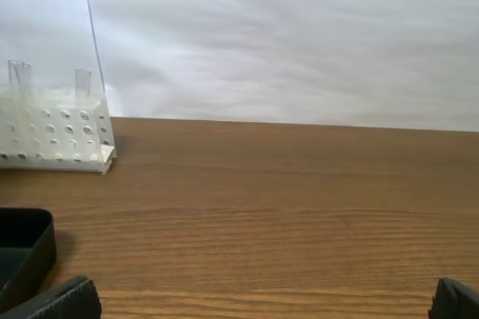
If I wanted my jaws lined up with the white perforated plastic rack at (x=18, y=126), how far would I slide sideways (millimeters)?
Answer:
left: 314 millimetres
Given the gripper's current pointing direction, how far ahead of the fingertips is the white perforated plastic rack (millimeters)?
Answer:
295 millimetres
